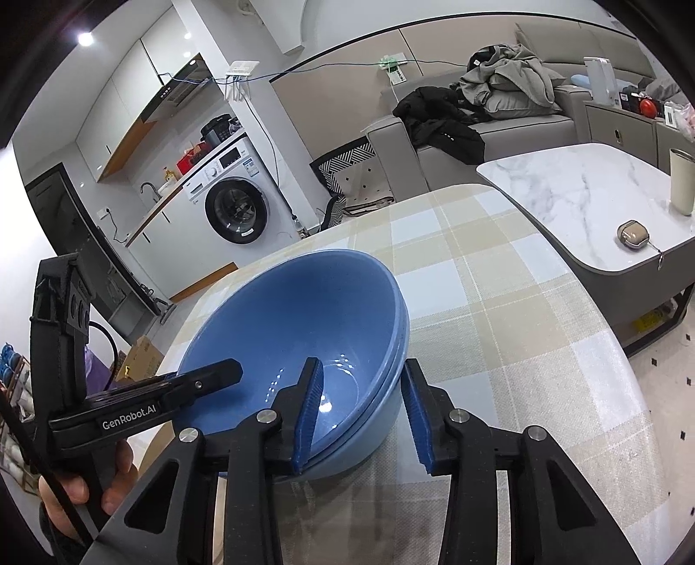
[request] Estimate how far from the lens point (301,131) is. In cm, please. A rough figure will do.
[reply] 188
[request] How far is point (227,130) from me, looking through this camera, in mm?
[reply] 1623
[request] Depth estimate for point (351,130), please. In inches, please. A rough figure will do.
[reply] 73
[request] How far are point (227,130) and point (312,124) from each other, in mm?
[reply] 716
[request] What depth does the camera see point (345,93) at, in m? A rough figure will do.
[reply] 1.65
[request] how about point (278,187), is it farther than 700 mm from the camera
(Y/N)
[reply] Y
